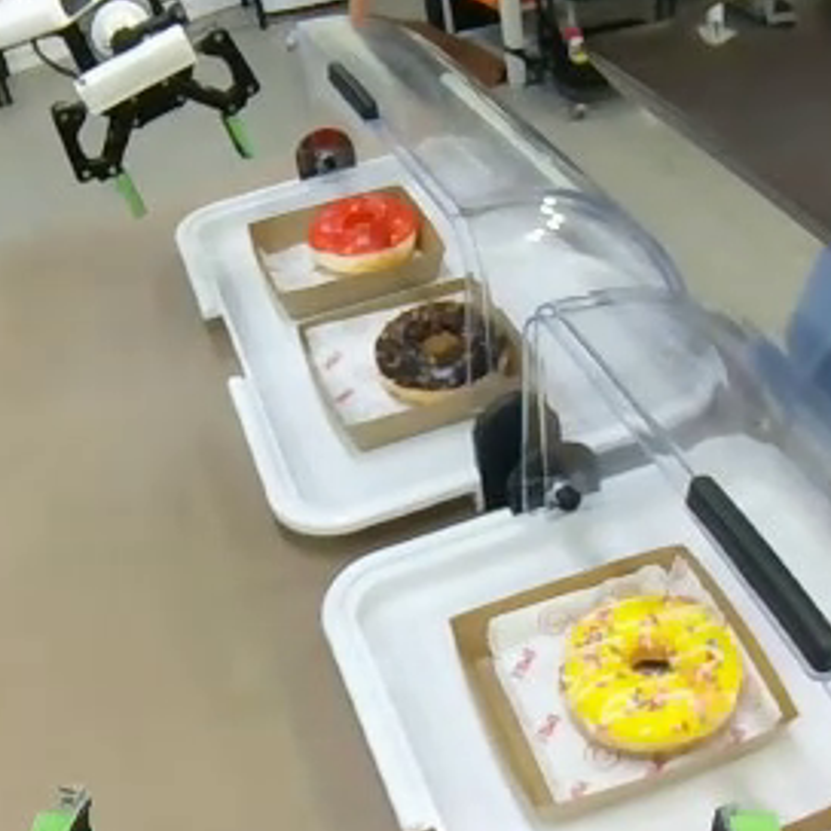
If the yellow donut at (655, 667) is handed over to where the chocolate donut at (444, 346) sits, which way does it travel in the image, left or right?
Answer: left
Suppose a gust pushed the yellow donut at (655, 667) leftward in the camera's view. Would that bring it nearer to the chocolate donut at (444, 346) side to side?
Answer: yes
